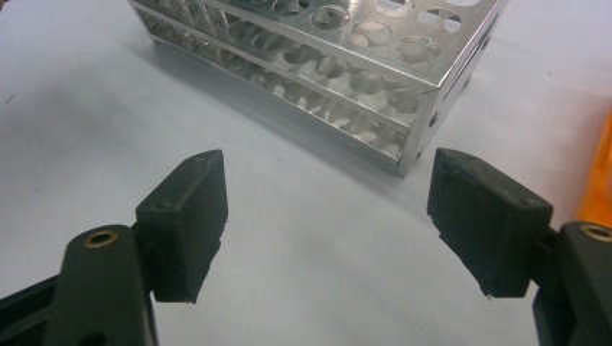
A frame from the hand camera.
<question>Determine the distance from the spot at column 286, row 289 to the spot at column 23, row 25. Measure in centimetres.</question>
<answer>36.3 centimetres.</answer>
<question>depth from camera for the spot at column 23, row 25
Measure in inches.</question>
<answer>12.0 inches.</answer>
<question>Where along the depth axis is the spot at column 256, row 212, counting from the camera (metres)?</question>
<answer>0.183 metres.</answer>
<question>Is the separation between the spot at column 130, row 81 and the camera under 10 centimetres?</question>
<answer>No.</answer>
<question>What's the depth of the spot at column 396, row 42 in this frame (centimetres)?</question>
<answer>13.9 centimetres.</answer>
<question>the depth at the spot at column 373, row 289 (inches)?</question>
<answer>6.2 inches.</answer>
